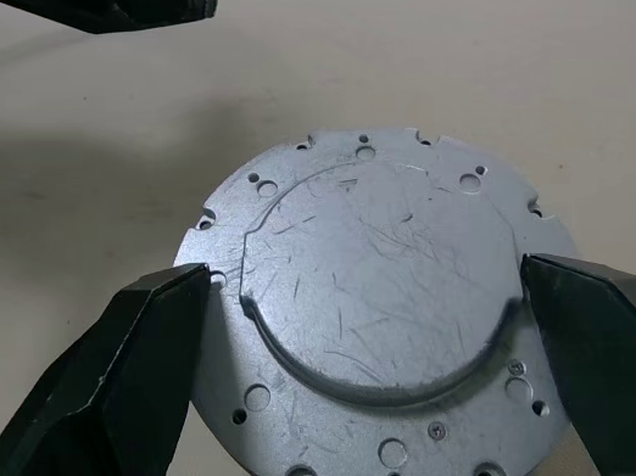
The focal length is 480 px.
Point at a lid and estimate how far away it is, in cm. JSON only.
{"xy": [373, 322], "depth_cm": 8.9}
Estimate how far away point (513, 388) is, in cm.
8.5
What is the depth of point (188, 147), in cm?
18.6
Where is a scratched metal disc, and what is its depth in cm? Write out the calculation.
Pixel: (373, 296)
Opposite edges: (206, 317), (535, 317)
Apparent span = 535 − 206 = 329 px
Actual span ≈ 6.4 cm
Distance from the camera = focal length × actual span / apparent span = 480 × 6.4 / 329 = 9.3 cm
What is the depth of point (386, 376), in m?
0.083
